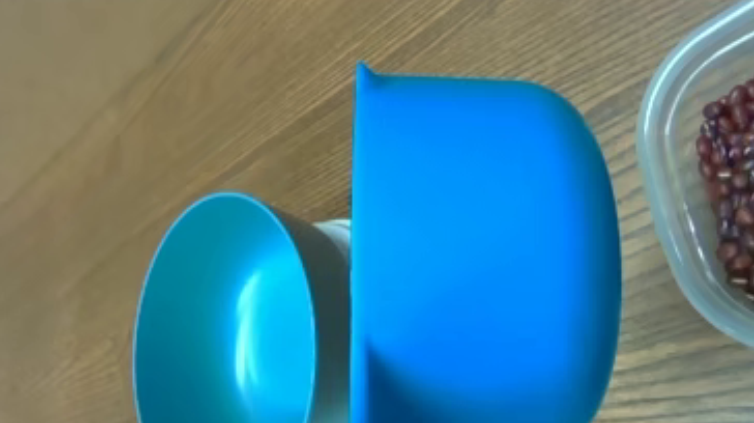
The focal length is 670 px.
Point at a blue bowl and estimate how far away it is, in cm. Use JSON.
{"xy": [241, 339], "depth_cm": 42.5}
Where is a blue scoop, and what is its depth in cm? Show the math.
Position in the image: (483, 274)
Edge pixels: (352, 265), (620, 271)
Span in the image = sqrt((620 - 352)**2 + (271 - 265)**2) = 268 px
Physical span ~ 4.1 cm
Distance from the camera = focal length * physical span / span in the image = 670 * 4.1 / 268 = 10.2 cm
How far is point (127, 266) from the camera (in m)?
0.632
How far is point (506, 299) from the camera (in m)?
0.097
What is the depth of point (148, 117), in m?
0.641
